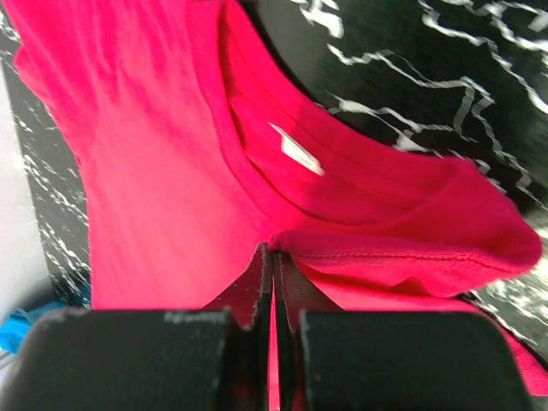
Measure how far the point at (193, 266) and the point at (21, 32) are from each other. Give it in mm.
roughly 263 millimetres
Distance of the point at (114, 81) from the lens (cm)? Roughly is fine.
I'd estimate 27 centimetres.
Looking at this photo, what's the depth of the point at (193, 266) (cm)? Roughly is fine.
33 centimetres, roughly.
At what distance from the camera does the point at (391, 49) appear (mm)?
It's roughly 144 millimetres from the lens.
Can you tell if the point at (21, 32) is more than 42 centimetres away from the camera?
No.
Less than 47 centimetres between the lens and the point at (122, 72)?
Yes.
